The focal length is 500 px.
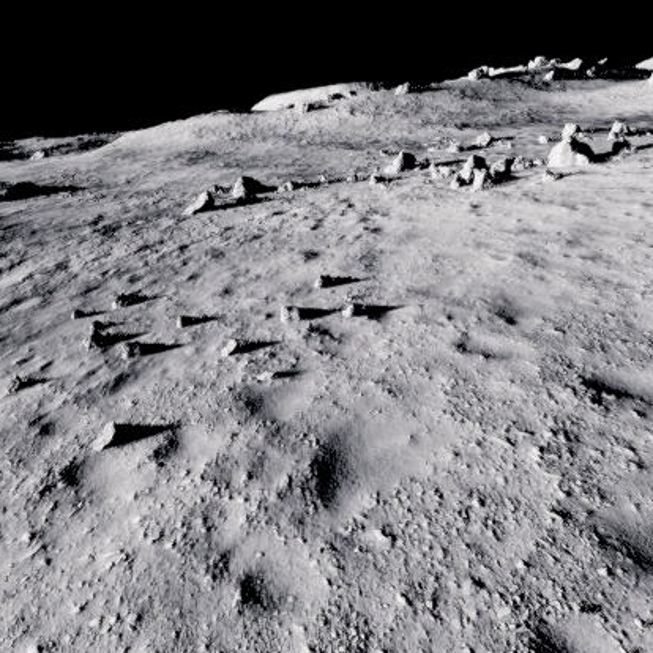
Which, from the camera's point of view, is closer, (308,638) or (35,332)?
(308,638)

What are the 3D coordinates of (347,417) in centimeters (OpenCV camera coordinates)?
(22, 97, 592)

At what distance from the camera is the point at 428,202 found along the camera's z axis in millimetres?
17839

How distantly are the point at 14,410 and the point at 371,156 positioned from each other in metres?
44.2

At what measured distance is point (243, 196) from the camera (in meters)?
28.8

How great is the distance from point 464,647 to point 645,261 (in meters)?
7.64

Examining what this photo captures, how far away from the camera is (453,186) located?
19.8 metres

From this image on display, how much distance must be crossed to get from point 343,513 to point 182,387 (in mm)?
3473

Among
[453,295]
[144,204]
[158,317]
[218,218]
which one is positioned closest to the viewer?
[453,295]

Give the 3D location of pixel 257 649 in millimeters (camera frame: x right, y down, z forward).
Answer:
(-467, 2074, 3616)

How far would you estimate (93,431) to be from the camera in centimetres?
642

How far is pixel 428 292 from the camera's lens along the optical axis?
9.16 meters

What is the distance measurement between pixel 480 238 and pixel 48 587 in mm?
10448

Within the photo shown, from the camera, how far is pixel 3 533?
16.1ft

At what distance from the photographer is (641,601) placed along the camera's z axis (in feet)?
11.9

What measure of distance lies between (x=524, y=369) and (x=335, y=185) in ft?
85.3

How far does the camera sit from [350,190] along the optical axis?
88.3 feet

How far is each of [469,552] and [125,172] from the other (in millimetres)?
66763

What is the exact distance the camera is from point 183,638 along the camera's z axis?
3.74m

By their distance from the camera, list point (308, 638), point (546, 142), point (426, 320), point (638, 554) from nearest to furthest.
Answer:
point (308, 638) < point (638, 554) < point (426, 320) < point (546, 142)

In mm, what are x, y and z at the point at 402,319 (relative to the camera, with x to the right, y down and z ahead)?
(1201, -169, 8235)

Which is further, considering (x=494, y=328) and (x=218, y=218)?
(x=218, y=218)

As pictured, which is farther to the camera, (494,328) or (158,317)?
(158,317)
